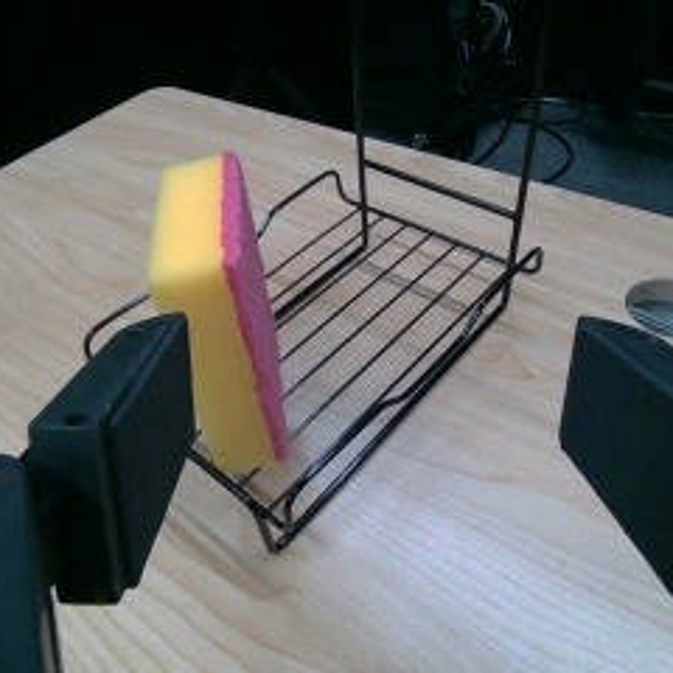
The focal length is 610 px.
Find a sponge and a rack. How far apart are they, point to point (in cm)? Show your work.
Sponge: pixel (206, 253), depth: about 18.3 cm
Rack: pixel (391, 293), depth: about 37.9 cm
Difference in the image plane: about 7.6 cm
Depth difference = 37.9 - 18.3 = 19.6 cm
Straight-line distance = sqrt(difference in the image plane^2 + depth difference^2) = sqrt(7.6^2 + 19.6^2) = 21.0 cm
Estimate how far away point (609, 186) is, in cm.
155.9
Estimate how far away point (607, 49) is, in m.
1.453
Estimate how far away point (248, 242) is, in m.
0.204
